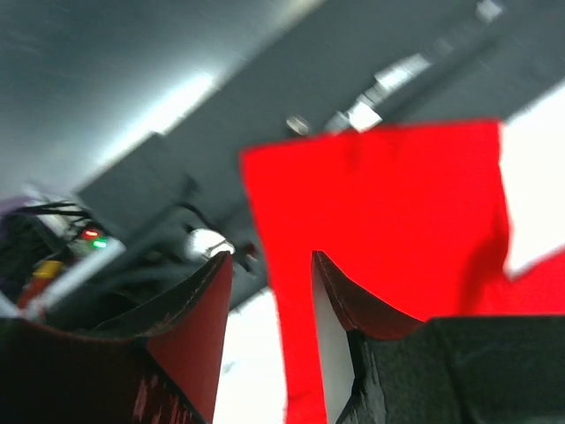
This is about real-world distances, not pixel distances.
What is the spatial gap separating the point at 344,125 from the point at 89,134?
0.499ft

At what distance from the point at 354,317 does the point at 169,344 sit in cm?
4.1

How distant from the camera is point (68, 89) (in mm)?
196

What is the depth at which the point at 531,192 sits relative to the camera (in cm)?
22.5

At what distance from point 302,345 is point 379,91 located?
7.22 inches

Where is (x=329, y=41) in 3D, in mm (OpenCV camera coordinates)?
(25, -97, 193)

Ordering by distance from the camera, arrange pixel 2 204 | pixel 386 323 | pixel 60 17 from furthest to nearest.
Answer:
pixel 2 204 → pixel 60 17 → pixel 386 323

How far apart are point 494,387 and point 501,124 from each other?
22.6 cm

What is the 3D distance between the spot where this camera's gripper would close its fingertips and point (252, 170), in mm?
81

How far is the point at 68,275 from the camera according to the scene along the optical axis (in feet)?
0.773

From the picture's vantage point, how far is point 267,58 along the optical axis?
195 mm

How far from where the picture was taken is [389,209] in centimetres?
22.4

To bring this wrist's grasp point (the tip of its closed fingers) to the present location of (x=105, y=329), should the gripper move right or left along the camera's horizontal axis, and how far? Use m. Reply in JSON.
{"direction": "left", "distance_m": 0.031}

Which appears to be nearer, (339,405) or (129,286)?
(339,405)

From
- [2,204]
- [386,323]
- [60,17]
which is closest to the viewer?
[386,323]

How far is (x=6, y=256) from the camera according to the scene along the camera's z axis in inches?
9.03

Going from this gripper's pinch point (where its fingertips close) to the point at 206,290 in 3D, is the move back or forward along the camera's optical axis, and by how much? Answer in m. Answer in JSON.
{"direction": "back", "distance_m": 0.047}

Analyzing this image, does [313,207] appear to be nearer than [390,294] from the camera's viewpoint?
Yes

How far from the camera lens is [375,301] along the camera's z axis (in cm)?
9.1

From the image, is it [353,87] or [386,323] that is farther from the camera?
[353,87]

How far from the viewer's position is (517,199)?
0.227 metres

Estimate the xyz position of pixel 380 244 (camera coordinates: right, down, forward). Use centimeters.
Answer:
(6.4, 2.0, 23.1)

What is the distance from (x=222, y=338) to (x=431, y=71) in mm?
182

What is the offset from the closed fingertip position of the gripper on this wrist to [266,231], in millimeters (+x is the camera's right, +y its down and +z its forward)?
(-6, -8, 79)

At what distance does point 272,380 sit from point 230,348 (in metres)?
0.044

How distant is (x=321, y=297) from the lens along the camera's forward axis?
119 mm

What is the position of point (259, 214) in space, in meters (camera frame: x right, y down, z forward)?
(-0.016, 0.000, 0.224)
